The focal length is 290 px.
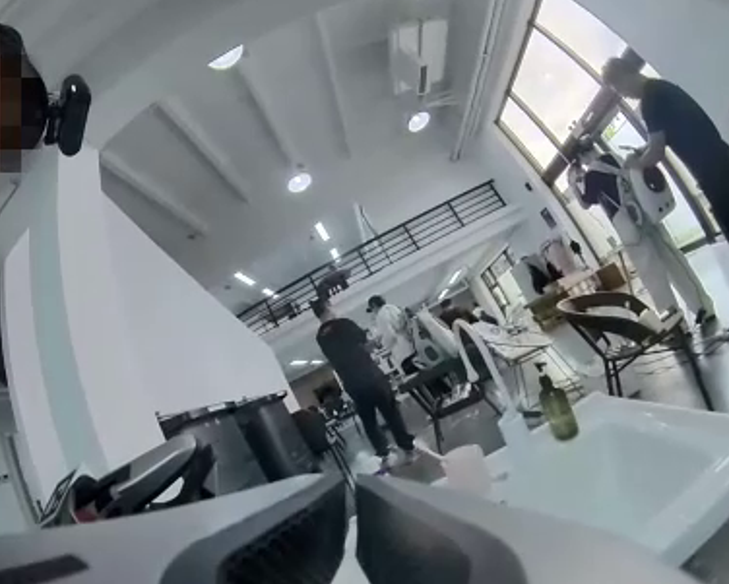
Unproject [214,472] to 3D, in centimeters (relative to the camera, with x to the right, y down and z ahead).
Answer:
(-12.9, 15.1, 20.3)

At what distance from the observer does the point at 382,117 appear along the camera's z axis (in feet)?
21.394

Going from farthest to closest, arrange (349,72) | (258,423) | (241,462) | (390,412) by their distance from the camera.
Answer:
(349,72)
(390,412)
(258,423)
(241,462)

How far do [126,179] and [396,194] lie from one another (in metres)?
6.097

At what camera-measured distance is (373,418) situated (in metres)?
2.340

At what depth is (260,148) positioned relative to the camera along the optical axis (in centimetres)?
598.6

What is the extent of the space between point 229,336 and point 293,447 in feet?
6.810

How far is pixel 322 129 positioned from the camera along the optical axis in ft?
20.267

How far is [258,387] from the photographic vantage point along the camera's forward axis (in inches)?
134.33

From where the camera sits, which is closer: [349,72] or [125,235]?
[125,235]

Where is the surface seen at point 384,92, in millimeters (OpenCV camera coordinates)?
(460, -4348, 5877)

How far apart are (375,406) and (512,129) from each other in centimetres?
661.4

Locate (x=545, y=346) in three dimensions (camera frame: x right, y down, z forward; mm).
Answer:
(1144, 313, 1661)

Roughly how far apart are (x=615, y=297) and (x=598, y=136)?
4.625 meters

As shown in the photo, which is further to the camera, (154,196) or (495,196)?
(495,196)

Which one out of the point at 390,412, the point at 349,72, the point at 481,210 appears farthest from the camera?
the point at 481,210

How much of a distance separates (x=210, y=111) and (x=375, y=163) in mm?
4222

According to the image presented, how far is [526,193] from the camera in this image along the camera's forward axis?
6117 mm

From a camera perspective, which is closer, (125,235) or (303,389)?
(125,235)

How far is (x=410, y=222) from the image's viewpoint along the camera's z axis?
23.389 ft

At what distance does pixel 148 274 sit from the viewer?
2.468m

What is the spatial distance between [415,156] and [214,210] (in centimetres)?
534.6

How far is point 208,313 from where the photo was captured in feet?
10.718
